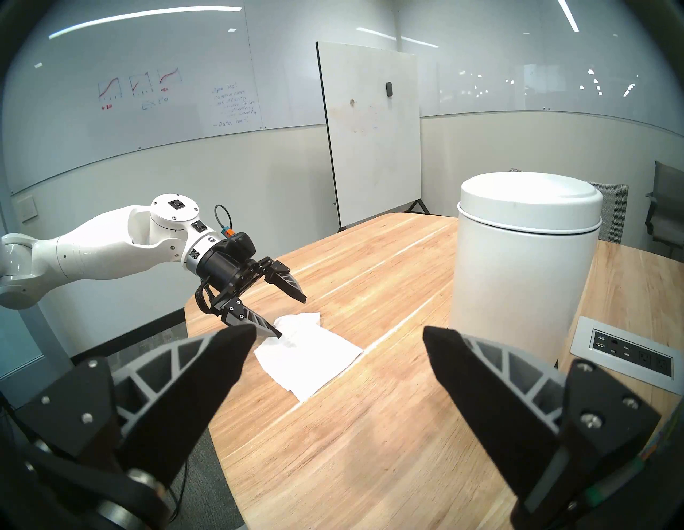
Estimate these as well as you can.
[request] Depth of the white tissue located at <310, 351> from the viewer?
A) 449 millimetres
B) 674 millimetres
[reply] A) 449 millimetres
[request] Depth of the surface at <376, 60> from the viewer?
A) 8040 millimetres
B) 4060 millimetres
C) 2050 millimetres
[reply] C) 2050 millimetres
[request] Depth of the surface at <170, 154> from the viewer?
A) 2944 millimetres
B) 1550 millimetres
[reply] B) 1550 millimetres
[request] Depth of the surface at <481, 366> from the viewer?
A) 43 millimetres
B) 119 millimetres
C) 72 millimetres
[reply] C) 72 millimetres
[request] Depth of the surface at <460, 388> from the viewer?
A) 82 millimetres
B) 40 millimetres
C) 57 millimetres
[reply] A) 82 millimetres
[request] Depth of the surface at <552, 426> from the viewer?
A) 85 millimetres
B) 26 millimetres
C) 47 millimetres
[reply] C) 47 millimetres
